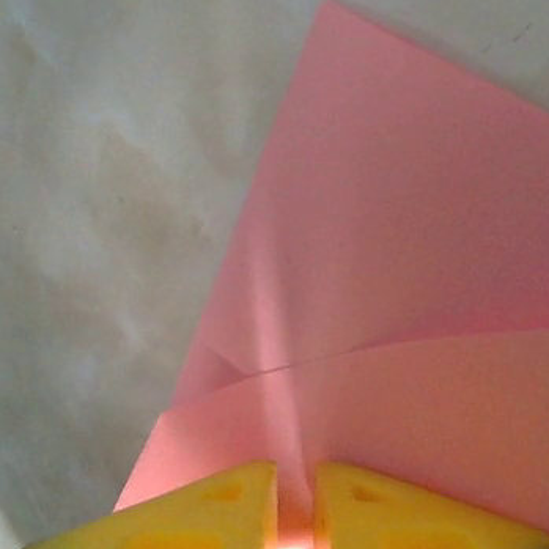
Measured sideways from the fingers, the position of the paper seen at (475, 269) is 0.8 in to the right.
